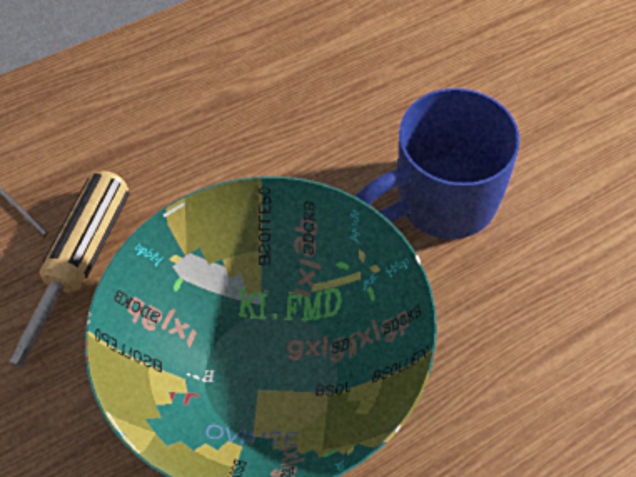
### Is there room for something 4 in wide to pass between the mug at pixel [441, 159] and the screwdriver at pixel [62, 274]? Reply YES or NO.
YES

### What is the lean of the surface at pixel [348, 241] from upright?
34 degrees

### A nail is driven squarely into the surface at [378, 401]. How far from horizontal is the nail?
38 degrees

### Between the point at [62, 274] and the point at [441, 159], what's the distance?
10 in

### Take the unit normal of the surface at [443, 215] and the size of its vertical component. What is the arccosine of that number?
87 degrees

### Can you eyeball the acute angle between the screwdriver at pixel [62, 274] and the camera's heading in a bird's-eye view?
19 degrees

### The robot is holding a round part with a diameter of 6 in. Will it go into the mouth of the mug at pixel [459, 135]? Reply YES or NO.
NO

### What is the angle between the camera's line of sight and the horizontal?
60 degrees

